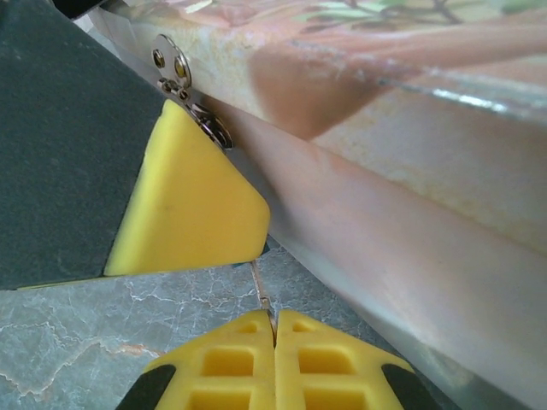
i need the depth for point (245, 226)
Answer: Roughly 84 mm.
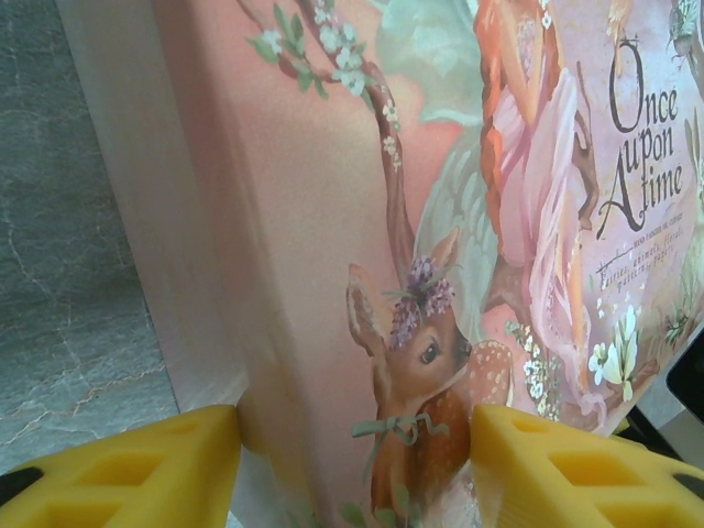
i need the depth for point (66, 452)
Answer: Roughly 69 mm.
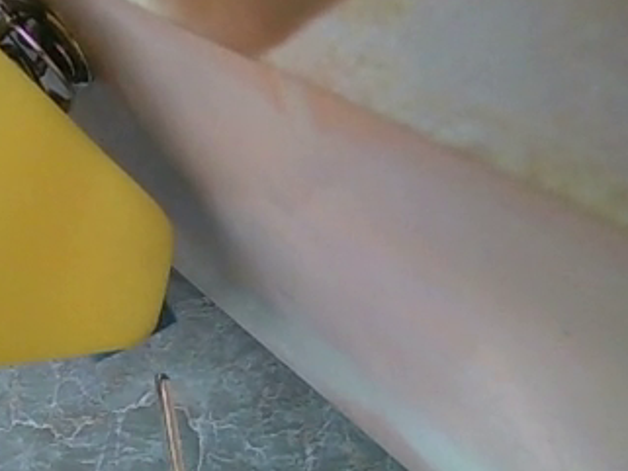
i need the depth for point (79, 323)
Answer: Roughly 77 mm.
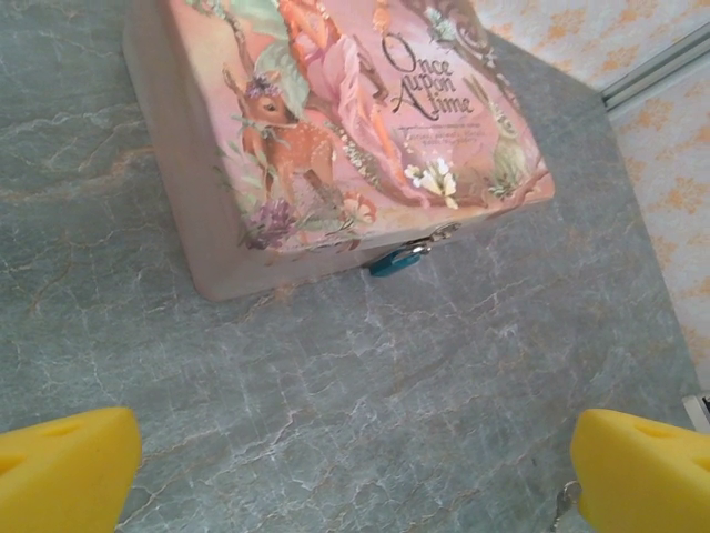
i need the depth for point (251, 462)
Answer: Roughly 224 mm.
